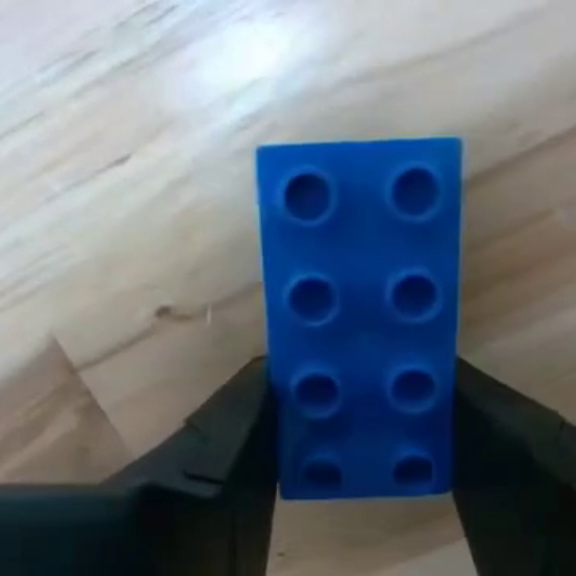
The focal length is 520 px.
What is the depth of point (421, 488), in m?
0.092
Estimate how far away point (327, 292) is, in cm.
8.6
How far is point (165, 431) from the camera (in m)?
0.113
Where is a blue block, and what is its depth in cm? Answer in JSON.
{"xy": [360, 199], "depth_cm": 8.2}
